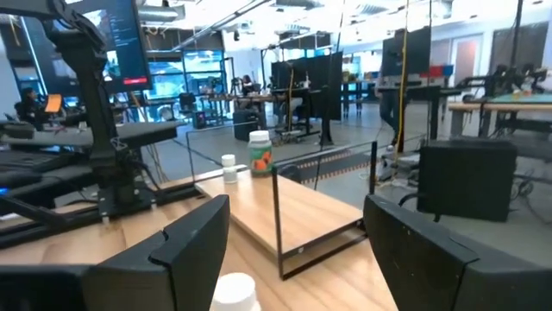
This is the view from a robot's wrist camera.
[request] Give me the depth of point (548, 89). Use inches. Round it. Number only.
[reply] 95
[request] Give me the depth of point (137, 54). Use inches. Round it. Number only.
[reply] 41
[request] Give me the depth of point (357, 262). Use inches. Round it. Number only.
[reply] 18
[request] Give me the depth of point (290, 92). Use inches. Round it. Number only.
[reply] 170
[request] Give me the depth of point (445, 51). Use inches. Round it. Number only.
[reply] 163
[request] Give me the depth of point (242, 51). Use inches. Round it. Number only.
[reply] 199
